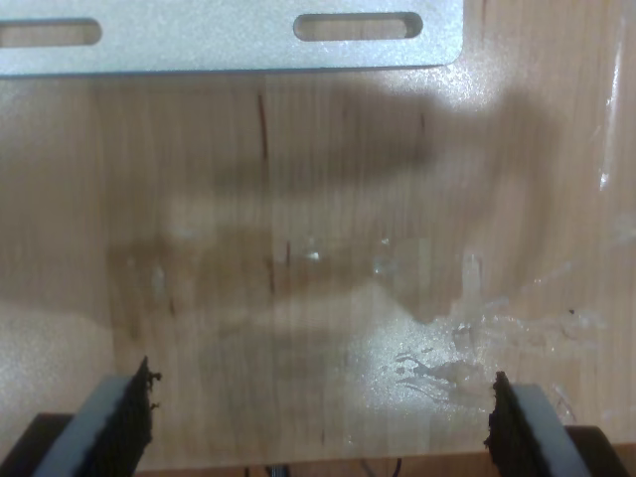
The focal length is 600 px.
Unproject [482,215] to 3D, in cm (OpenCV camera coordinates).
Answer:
(4.3, -0.6, 16.7)

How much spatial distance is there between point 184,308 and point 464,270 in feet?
0.256

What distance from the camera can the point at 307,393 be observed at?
0.173 m

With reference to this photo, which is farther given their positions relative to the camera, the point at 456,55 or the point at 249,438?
the point at 249,438

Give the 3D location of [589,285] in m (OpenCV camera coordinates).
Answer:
(0.075, 0.014, 0.174)

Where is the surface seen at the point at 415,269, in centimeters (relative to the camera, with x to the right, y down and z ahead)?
(2.5, 0.9, 16.8)

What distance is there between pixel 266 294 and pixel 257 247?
1.3cm

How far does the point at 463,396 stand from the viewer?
0.581 feet

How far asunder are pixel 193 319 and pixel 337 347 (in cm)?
4.1

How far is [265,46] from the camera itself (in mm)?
148

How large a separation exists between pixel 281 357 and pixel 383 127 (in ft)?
0.227

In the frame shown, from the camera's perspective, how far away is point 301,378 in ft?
0.565

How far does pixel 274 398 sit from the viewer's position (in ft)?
0.566

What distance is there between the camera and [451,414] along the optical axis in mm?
178

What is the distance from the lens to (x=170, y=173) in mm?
157

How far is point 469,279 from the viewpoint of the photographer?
17.0 centimetres

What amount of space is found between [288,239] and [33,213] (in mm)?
66

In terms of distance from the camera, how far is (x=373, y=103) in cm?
15.8

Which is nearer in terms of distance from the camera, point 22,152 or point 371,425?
point 22,152

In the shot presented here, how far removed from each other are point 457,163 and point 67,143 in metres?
0.101
